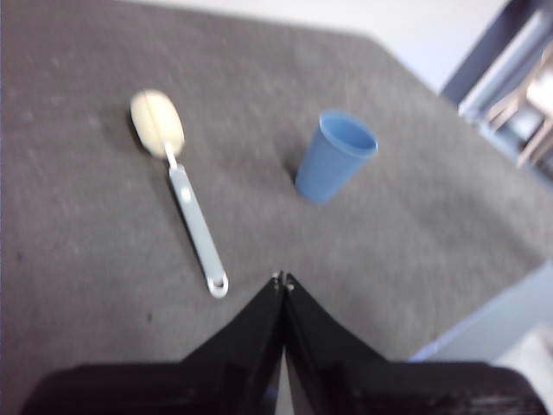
[request] To stop the brush handle at pixel (216, 276) from being pushed sideways into the cup at pixel (344, 151), which side of the brush handle at pixel (216, 276) should a stopper go on, left or right, as the camera sees it?
[reply] right
[request] If the photo were cut vertically halfway between the brush handle at pixel (216, 276) and the cup at pixel (344, 151), would the brush handle at pixel (216, 276) be on the right or left piece?
[reply] left
[request] Suppose the image is mirrored top-to-bottom; is the brush handle at pixel (216, 276) then positioned higher in it than the cup at pixel (344, 151)?
[reply] yes
